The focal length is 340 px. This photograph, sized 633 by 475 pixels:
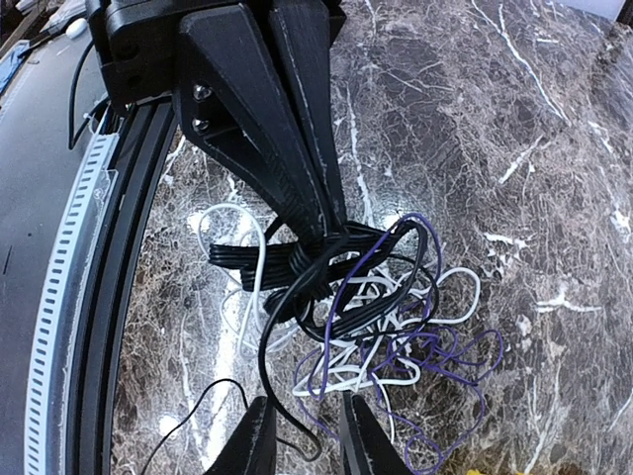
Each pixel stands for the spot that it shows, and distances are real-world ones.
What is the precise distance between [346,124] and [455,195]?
119 millimetres

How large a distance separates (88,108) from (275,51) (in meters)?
0.423

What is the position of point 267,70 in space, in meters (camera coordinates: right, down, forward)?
(-0.012, -0.048, 0.090)

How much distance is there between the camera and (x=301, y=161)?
97 mm

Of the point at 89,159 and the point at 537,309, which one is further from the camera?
the point at 89,159

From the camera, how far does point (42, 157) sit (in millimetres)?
361

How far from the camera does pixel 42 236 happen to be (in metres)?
0.310

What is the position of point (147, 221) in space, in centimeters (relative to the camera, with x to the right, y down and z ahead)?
(-15.0, -1.6, 29.6)

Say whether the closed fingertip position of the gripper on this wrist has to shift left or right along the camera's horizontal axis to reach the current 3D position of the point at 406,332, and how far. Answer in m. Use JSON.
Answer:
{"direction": "right", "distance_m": 0.071}

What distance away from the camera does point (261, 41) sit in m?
0.089

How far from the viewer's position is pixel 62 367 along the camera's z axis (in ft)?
0.827

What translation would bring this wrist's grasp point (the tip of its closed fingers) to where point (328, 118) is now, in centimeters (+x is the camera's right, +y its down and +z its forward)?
(0.6, -8.9, 0.7)

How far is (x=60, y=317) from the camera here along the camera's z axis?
271mm

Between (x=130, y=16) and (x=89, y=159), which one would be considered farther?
(x=89, y=159)

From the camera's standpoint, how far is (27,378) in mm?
252

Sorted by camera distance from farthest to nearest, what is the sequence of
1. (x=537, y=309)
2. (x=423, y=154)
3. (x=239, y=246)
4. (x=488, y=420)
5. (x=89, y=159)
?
(x=89, y=159) > (x=423, y=154) > (x=537, y=309) > (x=488, y=420) > (x=239, y=246)

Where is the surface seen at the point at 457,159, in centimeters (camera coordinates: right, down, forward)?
(13.3, -6.9, 27.5)

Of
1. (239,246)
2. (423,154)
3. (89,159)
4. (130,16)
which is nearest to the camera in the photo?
(130,16)

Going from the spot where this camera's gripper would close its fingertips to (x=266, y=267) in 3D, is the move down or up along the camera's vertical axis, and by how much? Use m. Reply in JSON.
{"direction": "up", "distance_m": 0.041}

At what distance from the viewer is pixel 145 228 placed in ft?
0.970

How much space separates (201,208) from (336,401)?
196 mm

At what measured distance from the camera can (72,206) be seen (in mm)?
318

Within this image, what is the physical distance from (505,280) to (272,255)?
0.203 meters

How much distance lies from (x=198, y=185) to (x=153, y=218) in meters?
0.053

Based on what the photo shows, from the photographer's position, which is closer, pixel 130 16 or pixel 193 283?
pixel 130 16

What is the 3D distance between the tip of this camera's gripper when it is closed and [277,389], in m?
0.149

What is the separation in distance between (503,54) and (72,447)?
624mm
